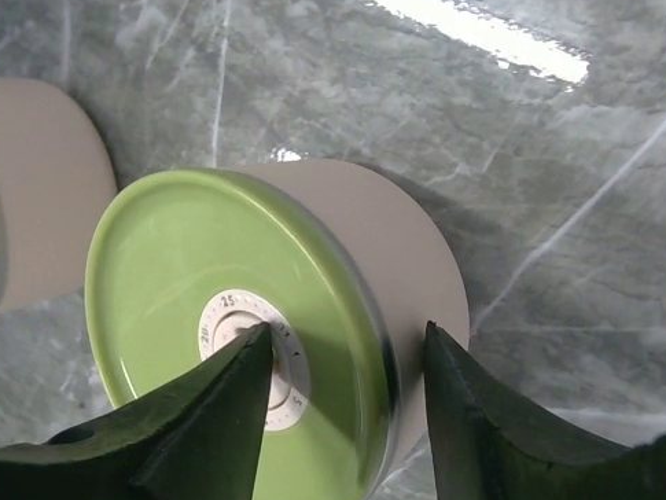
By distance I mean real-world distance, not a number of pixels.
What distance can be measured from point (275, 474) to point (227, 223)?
0.242 feet

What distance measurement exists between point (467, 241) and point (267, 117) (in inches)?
3.73

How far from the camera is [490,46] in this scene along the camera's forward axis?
0.534 feet

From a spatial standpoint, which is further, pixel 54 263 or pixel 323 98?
pixel 54 263

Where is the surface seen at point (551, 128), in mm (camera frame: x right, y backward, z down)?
(65, -158, -36)

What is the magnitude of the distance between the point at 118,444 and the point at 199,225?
9.0 cm

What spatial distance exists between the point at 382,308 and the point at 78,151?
0.633 feet

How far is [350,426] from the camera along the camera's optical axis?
0.135m

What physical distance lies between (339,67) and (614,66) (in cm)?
9.1

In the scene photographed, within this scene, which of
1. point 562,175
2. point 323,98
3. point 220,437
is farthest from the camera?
point 323,98

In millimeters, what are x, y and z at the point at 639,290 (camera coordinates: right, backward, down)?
(90, -153, 12)

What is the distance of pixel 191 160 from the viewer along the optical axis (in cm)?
24.9

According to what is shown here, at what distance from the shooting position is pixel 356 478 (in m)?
0.136

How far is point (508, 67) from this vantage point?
16.1 cm

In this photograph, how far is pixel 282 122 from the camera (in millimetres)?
215

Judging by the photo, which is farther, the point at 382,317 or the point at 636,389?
the point at 636,389

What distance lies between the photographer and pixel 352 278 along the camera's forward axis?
13.0 centimetres

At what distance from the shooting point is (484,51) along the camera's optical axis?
16.5cm

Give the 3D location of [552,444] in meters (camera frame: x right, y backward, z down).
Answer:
(0.028, -0.067, 0.025)

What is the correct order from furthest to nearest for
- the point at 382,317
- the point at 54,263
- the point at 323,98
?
the point at 54,263 → the point at 323,98 → the point at 382,317

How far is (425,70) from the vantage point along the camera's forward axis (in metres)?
0.177
